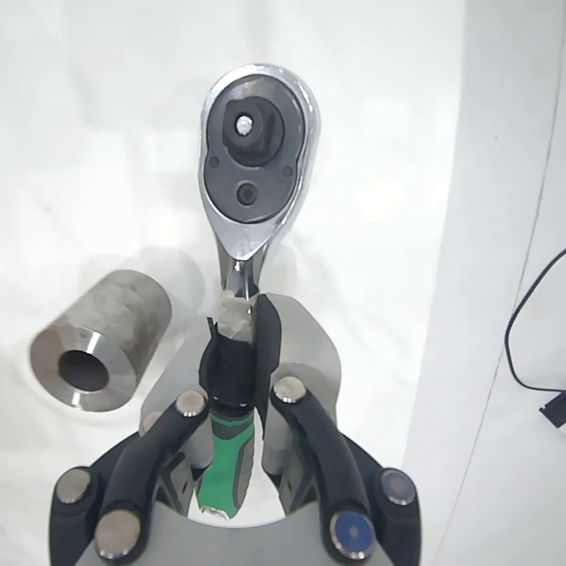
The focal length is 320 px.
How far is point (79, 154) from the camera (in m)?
0.122
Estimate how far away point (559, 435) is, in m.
0.993
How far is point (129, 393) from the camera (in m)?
0.113
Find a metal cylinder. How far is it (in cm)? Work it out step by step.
Location: (86, 349)
Edges: (74, 304), (139, 380)
Size in the image = √((139 - 74)² + (380 - 304)²) = 100 px
Real size ≈ 3.4 cm
Distance from the camera = focal length · real size / size in the image = 320 · 3.4 / 100 = 10.9 cm
